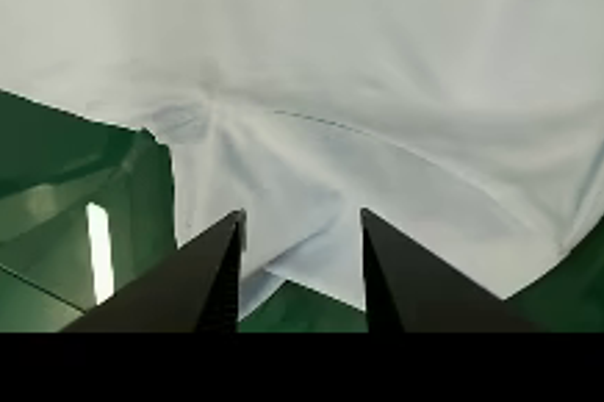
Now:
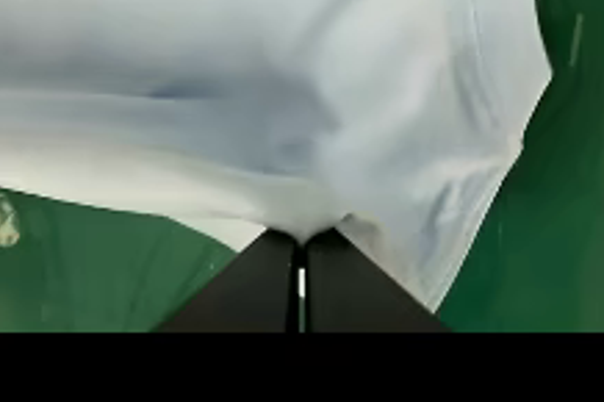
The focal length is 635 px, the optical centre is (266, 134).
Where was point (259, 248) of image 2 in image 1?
on the gripper
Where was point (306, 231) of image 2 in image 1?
on the gripper
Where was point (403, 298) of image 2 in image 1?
on the gripper
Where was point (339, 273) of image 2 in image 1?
on the gripper
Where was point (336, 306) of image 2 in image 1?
on the gripper
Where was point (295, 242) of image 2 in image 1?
on the gripper
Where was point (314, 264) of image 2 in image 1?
on the gripper
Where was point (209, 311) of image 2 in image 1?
on the gripper
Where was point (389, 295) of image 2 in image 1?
on the gripper
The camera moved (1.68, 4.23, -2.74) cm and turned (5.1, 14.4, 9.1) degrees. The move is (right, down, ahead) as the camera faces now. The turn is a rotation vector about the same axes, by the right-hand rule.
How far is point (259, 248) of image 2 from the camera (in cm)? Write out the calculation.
In image 1: it moves with the camera, so can't triangulate
Estimated depth: about 14.0 cm
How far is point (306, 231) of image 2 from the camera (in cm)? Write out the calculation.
In image 1: it moves with the camera, so can't triangulate
Estimated depth: about 14.9 cm
